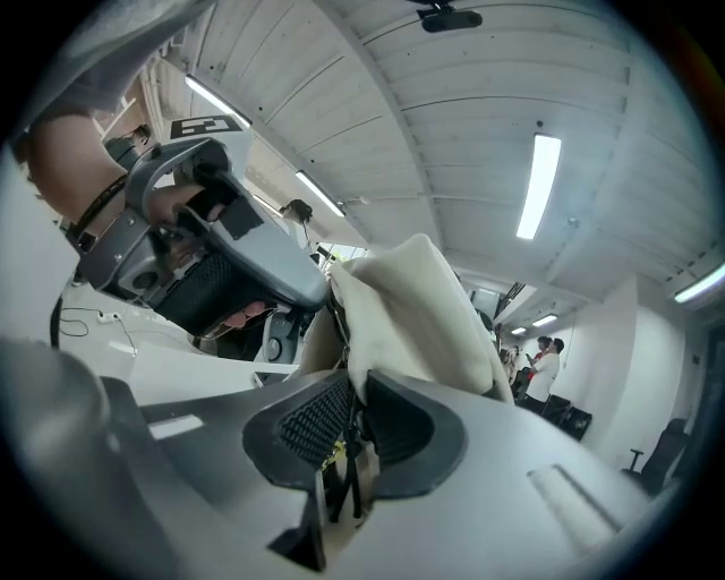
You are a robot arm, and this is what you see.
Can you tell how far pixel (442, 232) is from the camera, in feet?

9.1

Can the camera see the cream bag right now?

Yes

